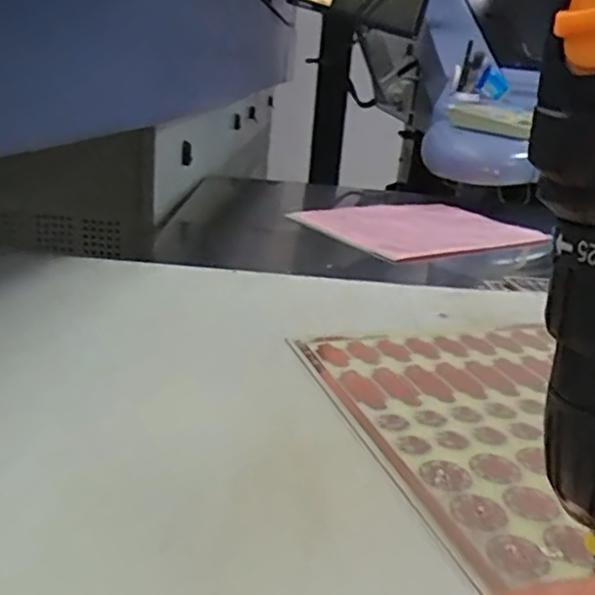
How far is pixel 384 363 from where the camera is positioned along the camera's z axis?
0.981 feet

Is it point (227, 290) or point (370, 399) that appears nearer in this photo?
point (370, 399)

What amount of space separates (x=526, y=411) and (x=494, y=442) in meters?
0.03

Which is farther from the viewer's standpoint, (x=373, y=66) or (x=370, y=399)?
(x=373, y=66)

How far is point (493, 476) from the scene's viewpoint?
0.22 metres

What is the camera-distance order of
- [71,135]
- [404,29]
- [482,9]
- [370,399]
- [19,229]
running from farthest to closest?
[482,9]
[404,29]
[71,135]
[19,229]
[370,399]

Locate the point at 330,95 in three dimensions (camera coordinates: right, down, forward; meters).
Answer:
(0.105, -0.649, 2.139)

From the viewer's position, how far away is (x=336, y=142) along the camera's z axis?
2.18m

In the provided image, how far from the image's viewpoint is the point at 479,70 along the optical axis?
4.195 ft

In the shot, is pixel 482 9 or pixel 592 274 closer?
pixel 592 274

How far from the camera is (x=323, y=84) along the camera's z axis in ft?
6.94

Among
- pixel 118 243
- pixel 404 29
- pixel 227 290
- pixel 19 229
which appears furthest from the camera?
pixel 404 29

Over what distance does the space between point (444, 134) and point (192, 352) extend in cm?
87.8

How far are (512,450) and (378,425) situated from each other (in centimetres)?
4.8

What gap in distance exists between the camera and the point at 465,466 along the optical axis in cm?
22.8

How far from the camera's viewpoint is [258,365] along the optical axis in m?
0.46

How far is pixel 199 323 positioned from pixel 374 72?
4.342 ft

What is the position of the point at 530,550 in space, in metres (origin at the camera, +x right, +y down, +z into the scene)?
(0.067, 0.072, 0.189)

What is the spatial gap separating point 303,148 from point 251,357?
1922 mm

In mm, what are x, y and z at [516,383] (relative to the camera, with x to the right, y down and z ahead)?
(96, 38, 291)

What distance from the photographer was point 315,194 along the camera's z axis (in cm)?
153.5

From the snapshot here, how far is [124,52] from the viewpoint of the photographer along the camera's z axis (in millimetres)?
813

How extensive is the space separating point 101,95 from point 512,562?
83.3 centimetres
